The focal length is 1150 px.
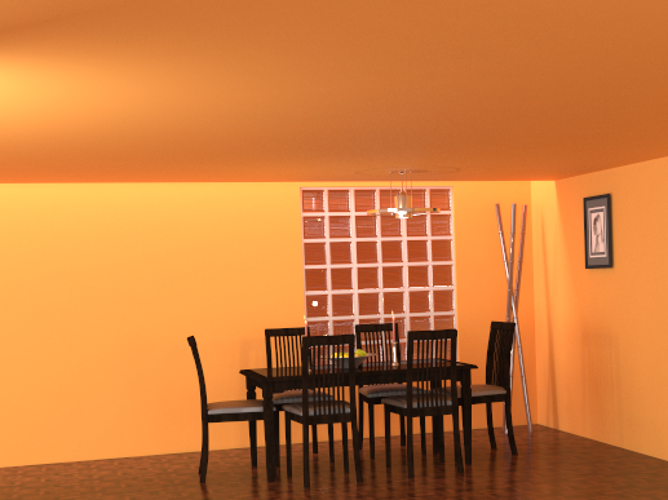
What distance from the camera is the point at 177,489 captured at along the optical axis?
244 inches

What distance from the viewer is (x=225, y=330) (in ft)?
25.0

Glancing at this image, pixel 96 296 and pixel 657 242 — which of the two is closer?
pixel 657 242

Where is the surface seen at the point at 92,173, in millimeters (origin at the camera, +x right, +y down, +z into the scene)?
(-1307, -409, 6486)

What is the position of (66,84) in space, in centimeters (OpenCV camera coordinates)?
(-80, -50, 363)

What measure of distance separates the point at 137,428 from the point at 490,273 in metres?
2.62

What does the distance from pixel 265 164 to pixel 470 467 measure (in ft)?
6.69

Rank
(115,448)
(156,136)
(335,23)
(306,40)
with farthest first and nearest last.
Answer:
(115,448)
(156,136)
(306,40)
(335,23)

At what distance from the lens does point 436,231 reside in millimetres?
7990

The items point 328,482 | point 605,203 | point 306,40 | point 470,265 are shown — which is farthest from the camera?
point 470,265

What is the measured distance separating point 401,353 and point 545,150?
251 centimetres

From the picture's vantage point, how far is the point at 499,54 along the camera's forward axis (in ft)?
10.6

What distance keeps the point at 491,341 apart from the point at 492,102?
3.13 meters

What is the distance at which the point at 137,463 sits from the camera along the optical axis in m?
7.19

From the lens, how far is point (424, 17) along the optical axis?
9.06ft

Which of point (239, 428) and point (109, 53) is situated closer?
point (109, 53)

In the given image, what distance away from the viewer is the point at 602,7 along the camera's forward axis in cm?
267

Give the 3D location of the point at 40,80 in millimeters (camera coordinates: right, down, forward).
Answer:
(-860, -496, 3552)

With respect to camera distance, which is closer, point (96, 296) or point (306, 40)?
point (306, 40)

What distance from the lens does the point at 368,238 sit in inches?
310

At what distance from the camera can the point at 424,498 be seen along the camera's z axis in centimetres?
558

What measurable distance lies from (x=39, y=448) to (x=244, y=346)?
1419 millimetres

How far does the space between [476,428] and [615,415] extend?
1.34 m
